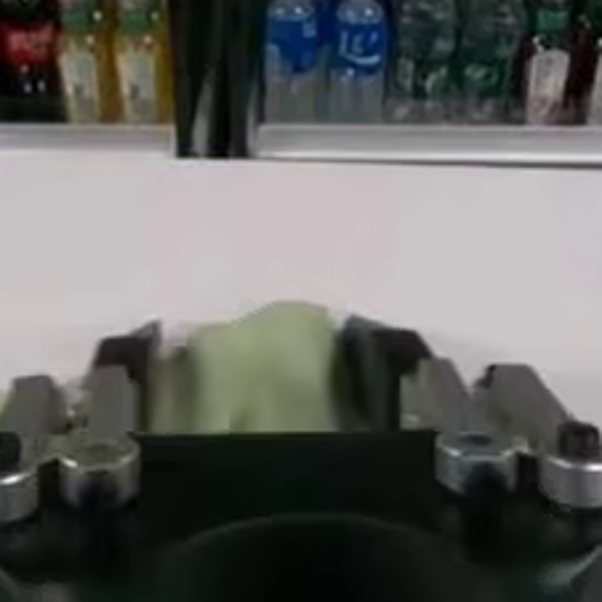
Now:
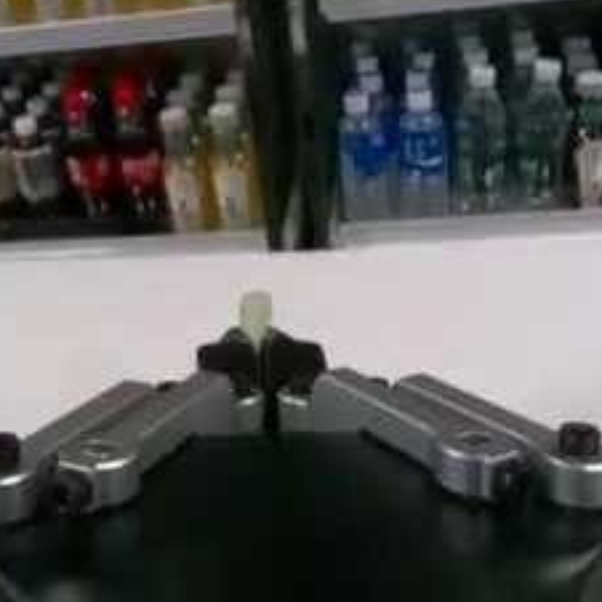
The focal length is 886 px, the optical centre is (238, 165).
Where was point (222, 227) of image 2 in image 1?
[123, 120]
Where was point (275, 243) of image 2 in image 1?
[184, 143]
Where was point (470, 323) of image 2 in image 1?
[566, 308]
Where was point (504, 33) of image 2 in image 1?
out of view
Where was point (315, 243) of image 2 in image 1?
[230, 146]
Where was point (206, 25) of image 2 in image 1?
out of view
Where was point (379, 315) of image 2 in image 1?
[421, 286]
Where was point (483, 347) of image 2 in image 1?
[596, 352]
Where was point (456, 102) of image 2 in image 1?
out of view
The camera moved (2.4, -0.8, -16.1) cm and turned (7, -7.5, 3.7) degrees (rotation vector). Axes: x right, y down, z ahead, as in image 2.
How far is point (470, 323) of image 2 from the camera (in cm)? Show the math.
In image 1: (566, 308)
Lens distortion: small
Without the rotation = (566, 308) rotated by (-7, 7.5, -3.7) degrees = (730, 407)
Disparity in x = 730 − 470 = 260 px
Pixels from centre = 730 − 238 = 492 px
Depth = (focal length × move right − pixels from centre × move ahead) / disparity = (886 × 2.4 − 492 × (-16.1)) / 260 = (2126.4 − (-7921.2)) / 260 = 10047.6 / 260 = 38.6 cm
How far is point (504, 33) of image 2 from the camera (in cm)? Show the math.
In image 1: out of view, so can't triangulate
Depth by eye ≈ 127.4 cm
